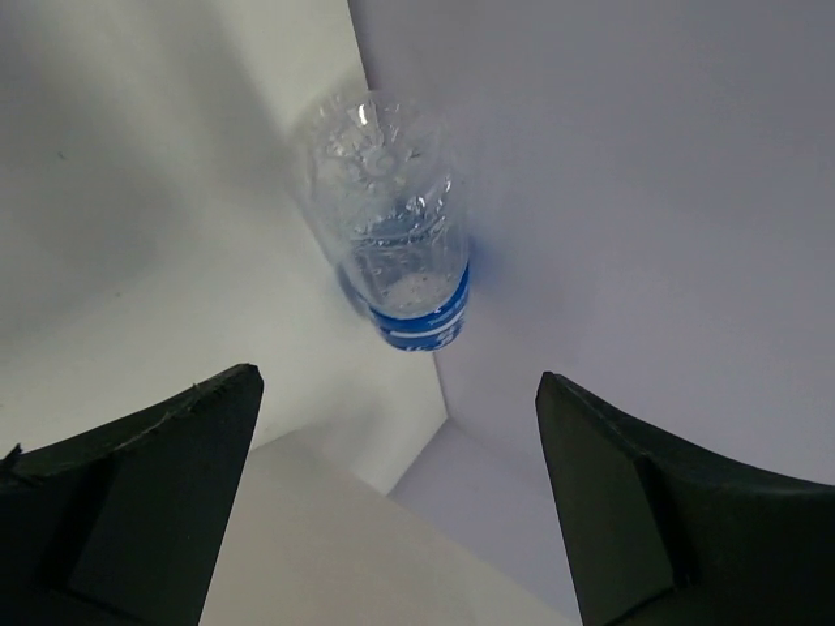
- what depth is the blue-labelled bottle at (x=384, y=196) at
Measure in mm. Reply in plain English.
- From the lens, the blue-labelled bottle at (x=384, y=196) is about 267 mm away.
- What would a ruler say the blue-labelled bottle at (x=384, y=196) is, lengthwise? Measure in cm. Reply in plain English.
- From one end to the other, the blue-labelled bottle at (x=384, y=196) is roughly 12.6 cm.
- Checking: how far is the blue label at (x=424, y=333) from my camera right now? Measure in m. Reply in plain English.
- The estimated depth of the blue label at (x=424, y=333) from the camera is 0.276 m.
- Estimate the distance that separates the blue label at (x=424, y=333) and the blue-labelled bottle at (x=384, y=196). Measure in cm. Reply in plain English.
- The distance separating the blue label at (x=424, y=333) and the blue-labelled bottle at (x=384, y=196) is roughly 7.5 cm.
